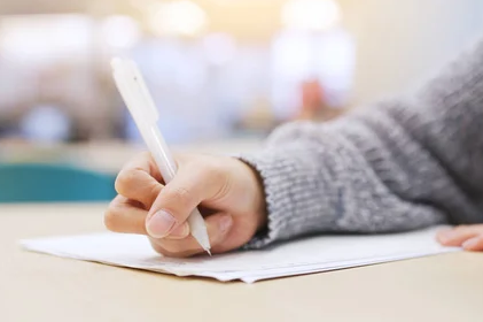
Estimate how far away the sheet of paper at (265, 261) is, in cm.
47.6
